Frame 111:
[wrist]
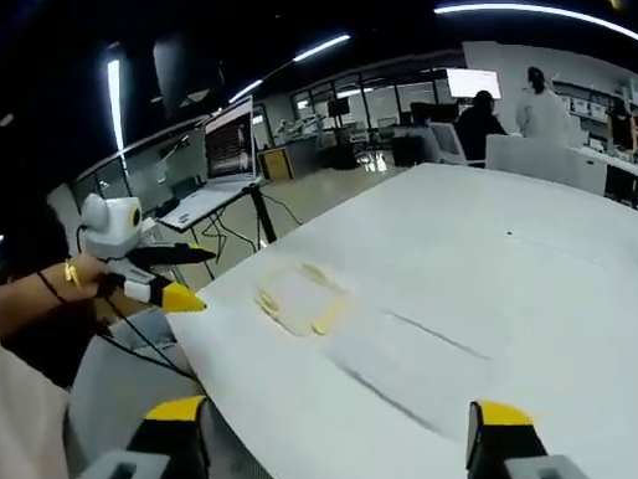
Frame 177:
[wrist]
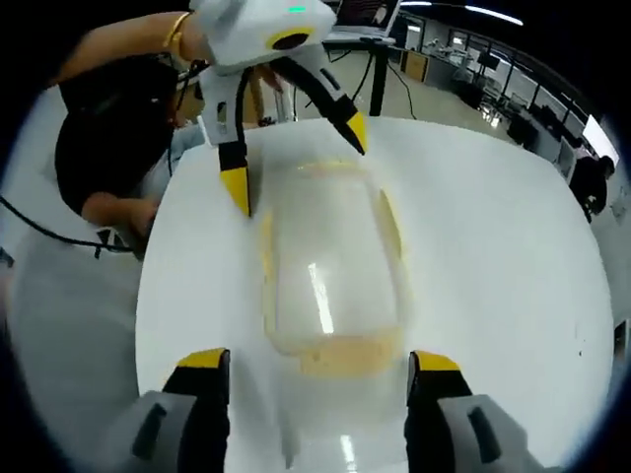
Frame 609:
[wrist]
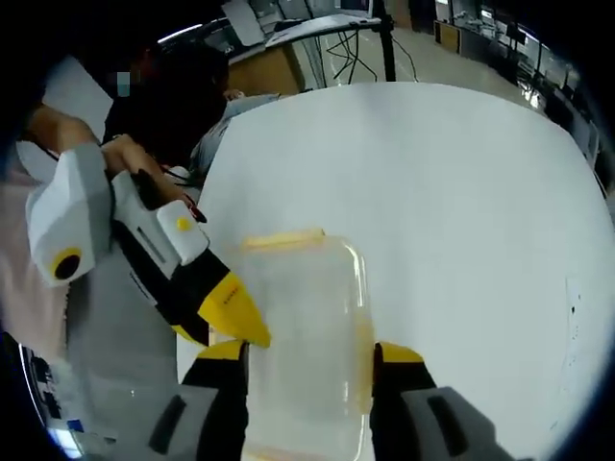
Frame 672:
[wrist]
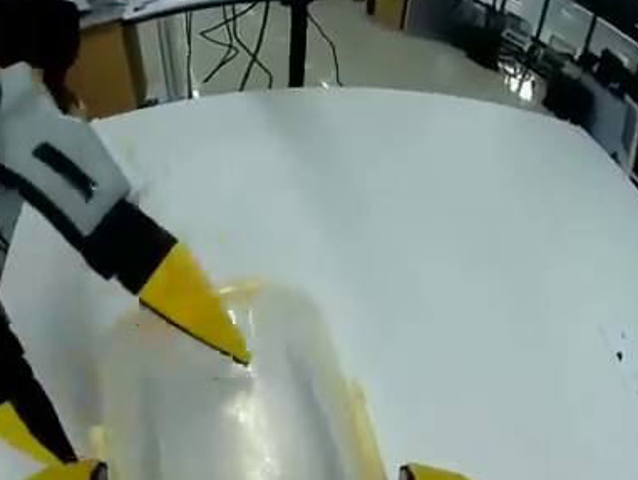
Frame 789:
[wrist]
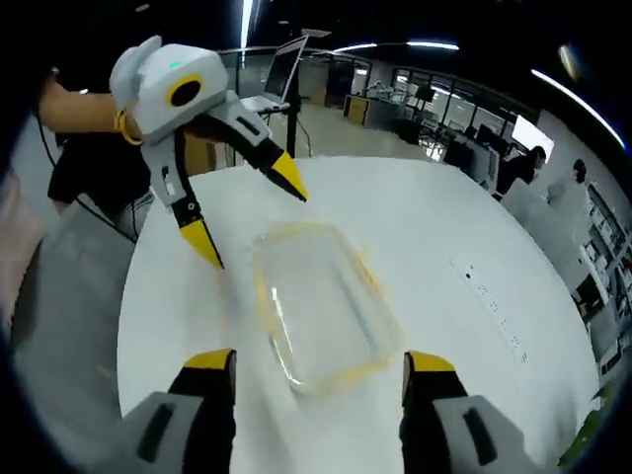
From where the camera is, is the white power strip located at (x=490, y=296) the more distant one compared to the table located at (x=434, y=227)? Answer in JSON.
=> {"result": false}
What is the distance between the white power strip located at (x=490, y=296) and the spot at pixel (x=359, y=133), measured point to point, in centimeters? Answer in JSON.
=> {"result_cm": 396.2}
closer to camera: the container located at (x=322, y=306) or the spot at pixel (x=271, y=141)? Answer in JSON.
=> {"result": "spot at pixel (x=271, y=141)"}
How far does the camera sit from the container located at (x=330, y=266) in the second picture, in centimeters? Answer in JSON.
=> {"result_cm": 16.4}
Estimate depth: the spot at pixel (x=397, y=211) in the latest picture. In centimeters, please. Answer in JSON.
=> {"result_cm": 42.0}
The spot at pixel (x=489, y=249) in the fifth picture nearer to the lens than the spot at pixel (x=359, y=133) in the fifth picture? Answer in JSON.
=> {"result": true}
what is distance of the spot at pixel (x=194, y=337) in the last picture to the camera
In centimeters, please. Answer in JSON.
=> {"result_cm": 20.5}
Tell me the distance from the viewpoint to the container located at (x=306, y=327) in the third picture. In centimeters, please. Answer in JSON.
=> {"result_cm": 18.5}
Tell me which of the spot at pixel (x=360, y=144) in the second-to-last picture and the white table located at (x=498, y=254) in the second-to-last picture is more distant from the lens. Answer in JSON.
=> {"result": "spot at pixel (x=360, y=144) in the second-to-last picture"}
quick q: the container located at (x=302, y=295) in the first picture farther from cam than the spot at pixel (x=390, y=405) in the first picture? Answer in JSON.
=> {"result": true}
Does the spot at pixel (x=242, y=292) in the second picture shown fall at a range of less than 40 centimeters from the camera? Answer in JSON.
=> {"result": true}
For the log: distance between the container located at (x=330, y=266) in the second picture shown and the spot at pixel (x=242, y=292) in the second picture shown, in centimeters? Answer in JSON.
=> {"result_cm": 7.4}
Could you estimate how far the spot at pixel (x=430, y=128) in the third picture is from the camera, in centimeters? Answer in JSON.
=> {"result_cm": 23.2}
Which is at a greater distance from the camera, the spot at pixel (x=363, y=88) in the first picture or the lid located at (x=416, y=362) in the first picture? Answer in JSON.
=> {"result": "spot at pixel (x=363, y=88) in the first picture"}
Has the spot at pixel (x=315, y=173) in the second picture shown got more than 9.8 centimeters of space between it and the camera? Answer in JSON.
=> {"result": true}
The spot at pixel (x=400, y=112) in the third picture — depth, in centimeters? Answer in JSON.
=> {"result_cm": 25.8}
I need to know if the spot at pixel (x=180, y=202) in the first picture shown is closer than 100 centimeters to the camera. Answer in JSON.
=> {"result": true}
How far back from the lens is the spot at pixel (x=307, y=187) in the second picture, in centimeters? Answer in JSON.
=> {"result_cm": 20.7}
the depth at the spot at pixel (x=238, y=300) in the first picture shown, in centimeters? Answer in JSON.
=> {"result_cm": 46.8}
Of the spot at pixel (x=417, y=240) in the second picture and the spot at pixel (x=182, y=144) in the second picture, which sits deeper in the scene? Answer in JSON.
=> {"result": "spot at pixel (x=182, y=144) in the second picture"}
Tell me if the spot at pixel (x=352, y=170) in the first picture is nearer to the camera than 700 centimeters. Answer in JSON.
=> {"result": true}
